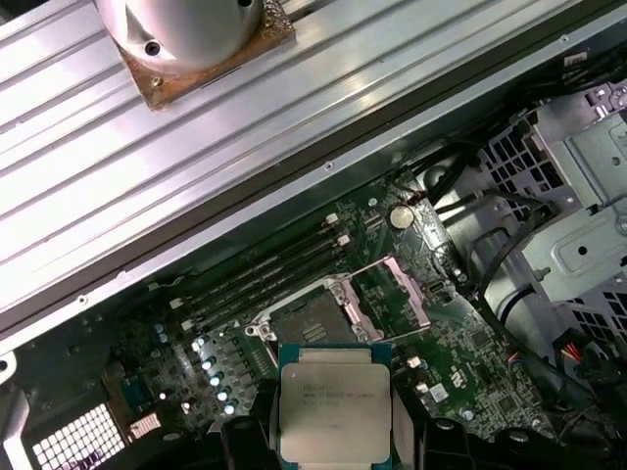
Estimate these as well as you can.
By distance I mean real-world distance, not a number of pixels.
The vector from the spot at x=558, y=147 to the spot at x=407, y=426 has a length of 9.2 inches.
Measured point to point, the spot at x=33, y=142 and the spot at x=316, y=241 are 11.6 inches apart.
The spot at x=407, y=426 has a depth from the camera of 4.6 inches.
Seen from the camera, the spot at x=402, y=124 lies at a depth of 7.6 inches.
